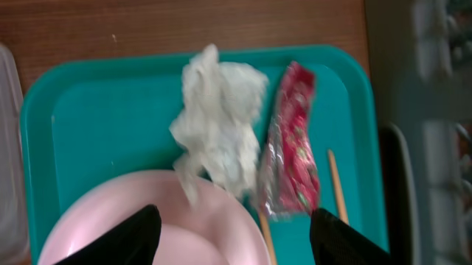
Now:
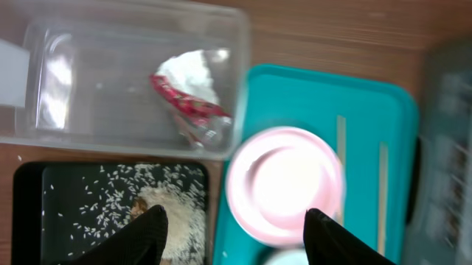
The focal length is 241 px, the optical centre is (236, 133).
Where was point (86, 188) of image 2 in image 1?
out of view
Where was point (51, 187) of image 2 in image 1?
out of view
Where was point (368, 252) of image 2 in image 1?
on the gripper
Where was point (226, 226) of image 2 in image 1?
out of view
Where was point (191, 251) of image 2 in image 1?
out of view
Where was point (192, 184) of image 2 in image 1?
out of view
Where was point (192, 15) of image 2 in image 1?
out of view
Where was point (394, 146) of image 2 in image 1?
[351, 152]
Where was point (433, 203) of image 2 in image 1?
[439, 252]
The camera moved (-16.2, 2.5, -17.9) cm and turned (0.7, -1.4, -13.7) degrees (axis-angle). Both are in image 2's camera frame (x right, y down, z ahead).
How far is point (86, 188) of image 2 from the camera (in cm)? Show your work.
In image 1: out of view, so can't triangulate
Estimated depth ≈ 36.8 cm
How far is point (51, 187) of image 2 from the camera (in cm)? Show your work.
In image 1: out of view, so can't triangulate
Estimated depth ≈ 36.3 cm
